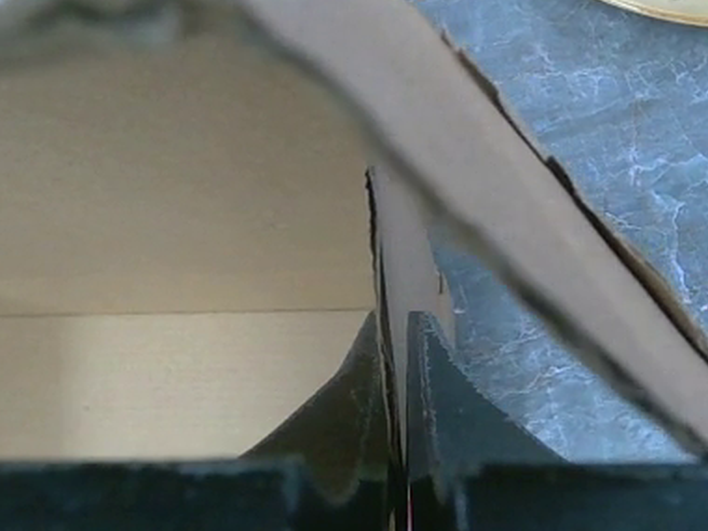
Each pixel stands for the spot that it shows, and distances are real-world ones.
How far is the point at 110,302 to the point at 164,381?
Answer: Approx. 0.040 metres
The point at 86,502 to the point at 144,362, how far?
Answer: Approx. 0.292 metres
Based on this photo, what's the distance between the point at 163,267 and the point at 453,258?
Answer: Approx. 0.135 metres
